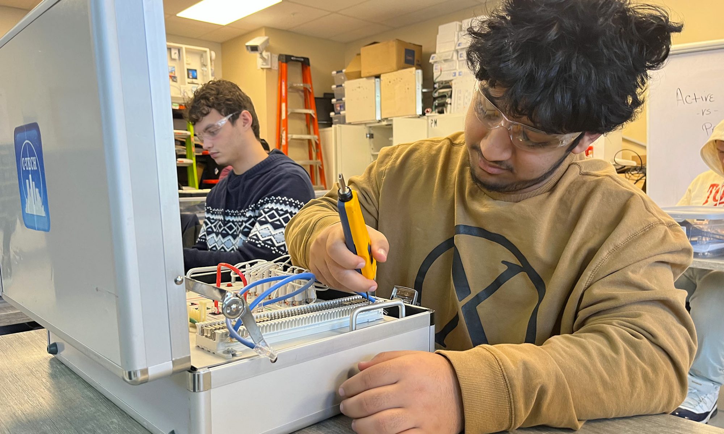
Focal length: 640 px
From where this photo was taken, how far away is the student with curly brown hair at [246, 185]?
6.1 ft
